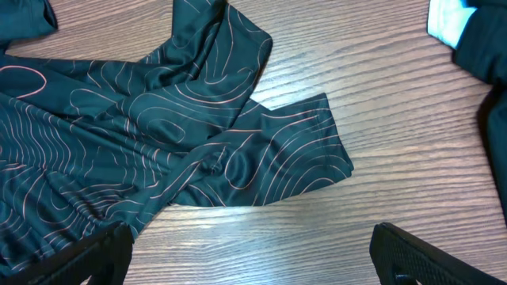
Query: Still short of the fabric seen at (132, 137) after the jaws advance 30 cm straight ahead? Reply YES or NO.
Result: NO
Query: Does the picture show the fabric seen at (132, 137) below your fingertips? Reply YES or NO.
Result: NO
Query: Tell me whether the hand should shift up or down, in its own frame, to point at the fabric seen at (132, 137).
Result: down
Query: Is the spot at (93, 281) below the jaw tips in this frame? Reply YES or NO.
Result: YES
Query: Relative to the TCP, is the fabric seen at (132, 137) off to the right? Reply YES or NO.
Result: NO
